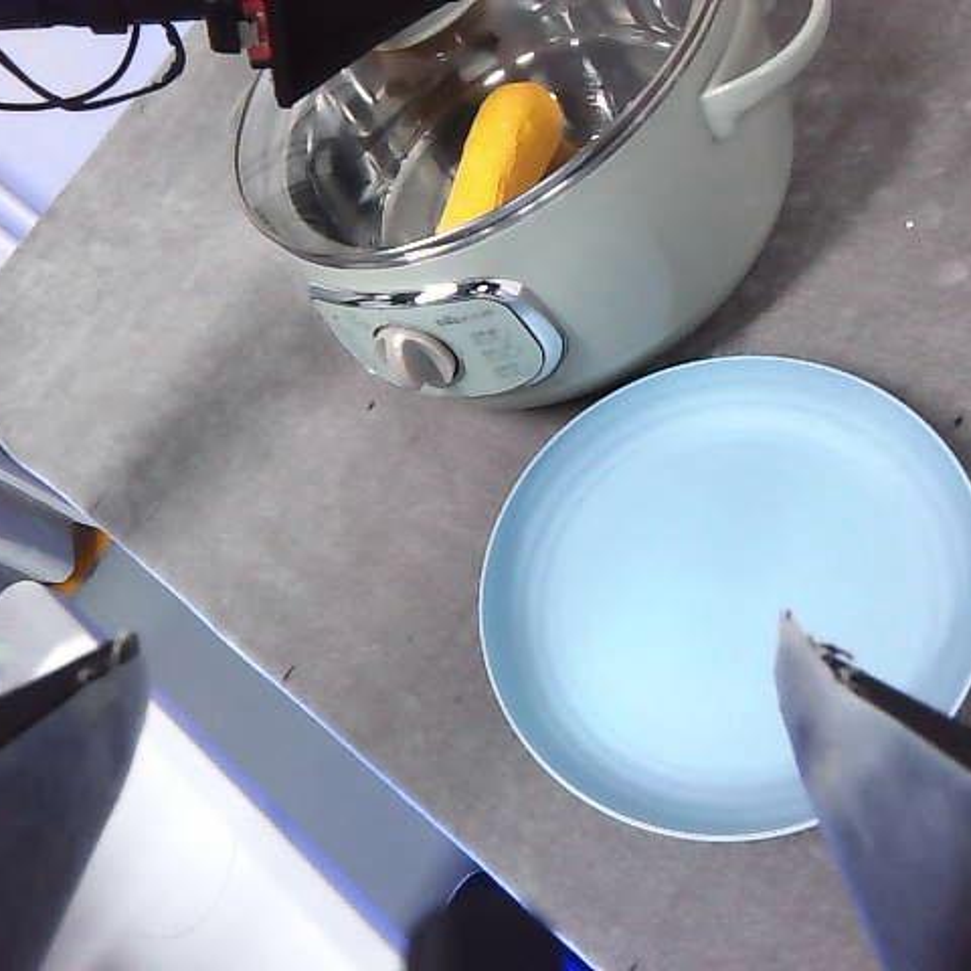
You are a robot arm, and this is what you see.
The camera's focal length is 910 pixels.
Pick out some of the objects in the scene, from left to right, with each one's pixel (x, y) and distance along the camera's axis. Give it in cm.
yellow corn cob: [514, 138]; 44.2 cm
white electric cooking pot: [678, 112]; 33.9 cm

